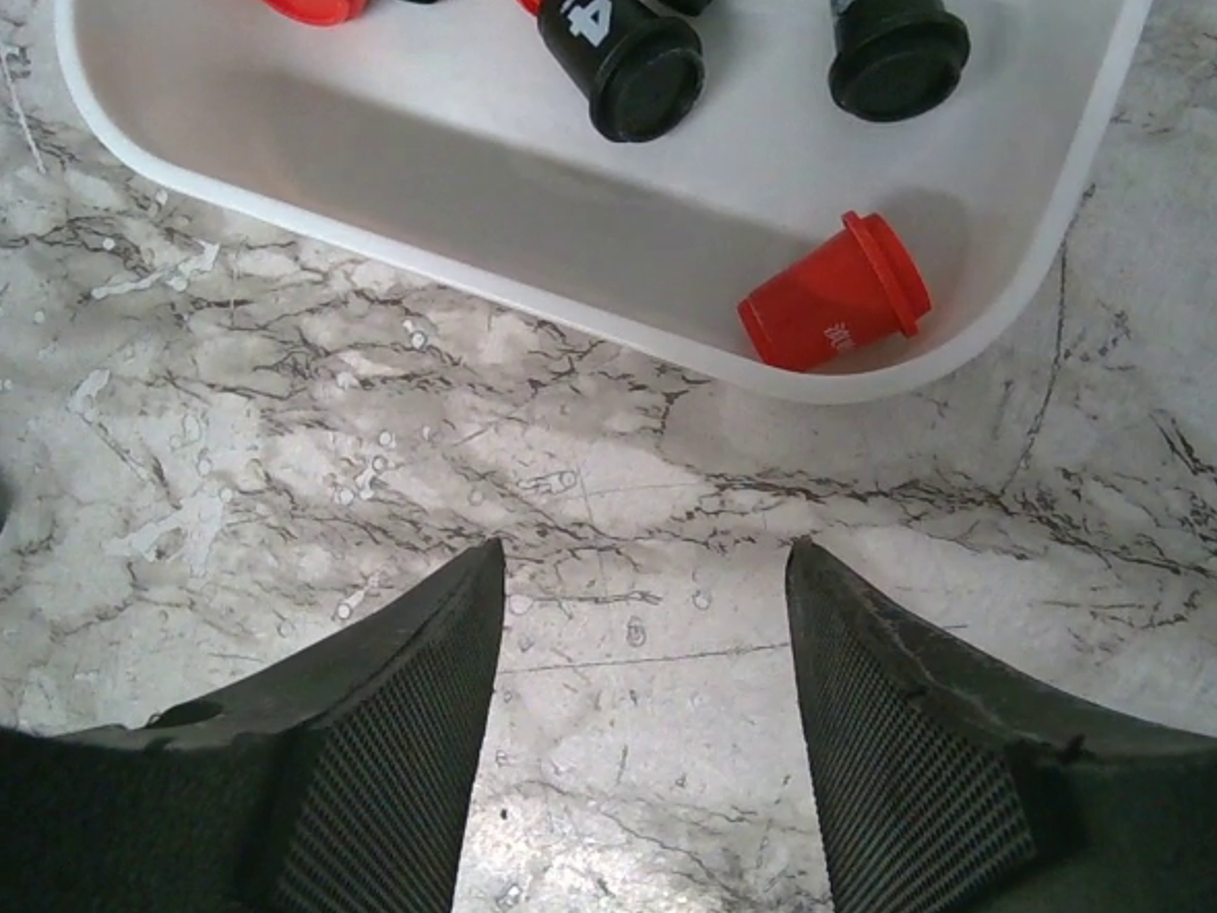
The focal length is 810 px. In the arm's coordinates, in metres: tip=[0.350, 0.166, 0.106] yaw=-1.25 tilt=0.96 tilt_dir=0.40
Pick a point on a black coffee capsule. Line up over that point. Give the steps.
Black coffee capsule: at (903, 50)
Going straight down, the gripper lands at: (677, 555)
Gap right in the picture: about 0.062 m
Gap up in the picture: about 0.128 m
Picture right, in the arm's axes = (cos(yaw), sin(yaw)) = (cos(-1.25), sin(-1.25)) = (0.315, -0.949)
Picture up, in the arm's axes = (-sin(yaw), cos(yaw)) = (0.949, 0.315)
Move = gap right * picture right + gap up * picture up = 0.062 * (0.315, -0.949) + 0.128 * (0.949, 0.315) = (0.141, -0.019) m
Goal = tip + move = (0.350, 0.166) + (0.141, -0.019) = (0.491, 0.147) m
Distance to move = sqrt(0.141^2 + (-0.019)^2) = 0.142 m
Lined up before moving (within 0.02 m)? 0.142 >= 0.02, so no
